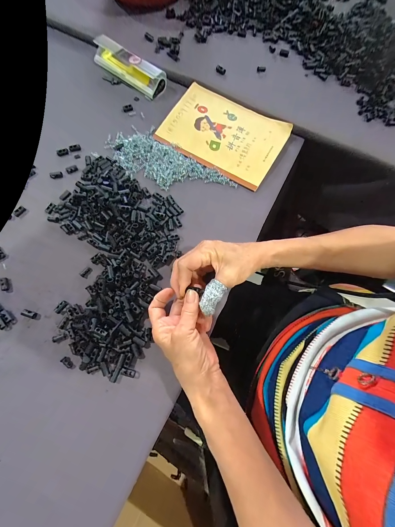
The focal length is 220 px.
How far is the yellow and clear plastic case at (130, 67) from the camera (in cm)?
41.3
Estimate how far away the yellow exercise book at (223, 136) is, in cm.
38.7
